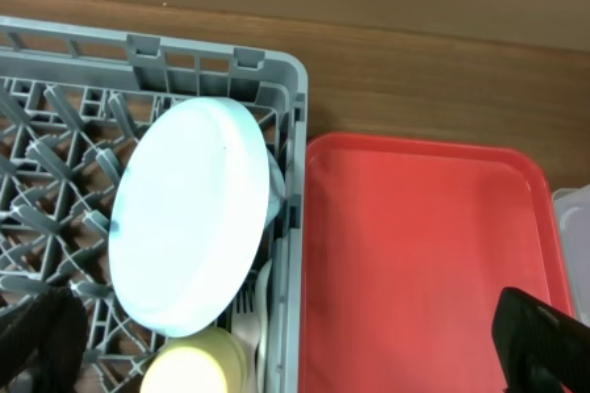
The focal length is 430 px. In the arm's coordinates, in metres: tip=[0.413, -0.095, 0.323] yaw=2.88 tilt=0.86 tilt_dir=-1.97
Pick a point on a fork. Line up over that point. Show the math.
Fork: at (250, 317)
Going straight down, the gripper lands at: (233, 326)
Error right in the picture ≈ 0.015 m
Error up in the picture ≈ 0.007 m
Picture right, in the arm's axes = (cos(yaw), sin(yaw)) = (cos(2.88), sin(2.88)) = (-0.966, 0.259)
Picture up, in the arm's axes = (-sin(yaw), cos(yaw)) = (-0.259, -0.966)
Move = error right · picture right + error up · picture up = 0.015 · (-0.966, 0.259) + 0.007 · (-0.259, -0.966) = (-0.016, -0.003) m
Goal = tip + move = (0.413, -0.095) + (-0.016, -0.003) = (0.397, -0.098) m
Distance to move = √((-0.016)² + (-0.003)²) = 0.016 m
Lined up before the move (within 0.02 m)? 0.016 < 0.02, so yes
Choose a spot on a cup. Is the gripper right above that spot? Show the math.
Cup: at (196, 366)
Going straight down, the gripper lands at: (233, 326)
Error right in the picture ≈ -0.025 m
Error up in the picture ≈ -0.025 m
Picture right, in the arm's axes = (cos(yaw), sin(yaw)) = (cos(2.88), sin(2.88)) = (-0.966, 0.259)
Picture up, in the arm's axes = (-sin(yaw), cos(yaw)) = (-0.259, -0.966)
Move = error right · picture right + error up · picture up = -0.025 · (-0.966, 0.259) + (-0.025) · (-0.259, -0.966) = (0.031, 0.018) m
Goal = tip + move = (0.413, -0.095) + (0.031, 0.018) = (0.444, -0.077) m
Distance to move = √(0.031² + 0.018²) = 0.036 m
Lined up (within 0.02 m)? 0.036 ≥ 0.02, so no
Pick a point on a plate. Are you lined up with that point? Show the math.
Plate: at (191, 217)
Going straight down, the gripper lands at: (233, 326)
Error right in the picture ≈ -0.036 m
Error up in the picture ≈ 0.070 m
Picture right, in the arm's axes = (cos(yaw), sin(yaw)) = (cos(2.88), sin(2.88)) = (-0.966, 0.259)
Picture up, in the arm's axes = (-sin(yaw), cos(yaw)) = (-0.259, -0.966)
Move = error right · picture right + error up · picture up = -0.036 · (-0.966, 0.259) + 0.070 · (-0.259, -0.966) = (0.017, -0.077) m
Goal = tip + move = (0.413, -0.095) + (0.017, -0.077) = (0.430, -0.172) m
Distance to move = √(0.017² + (-0.077)²) = 0.079 m
Lined up (within 0.02 m)? 0.079 ≥ 0.02, so no
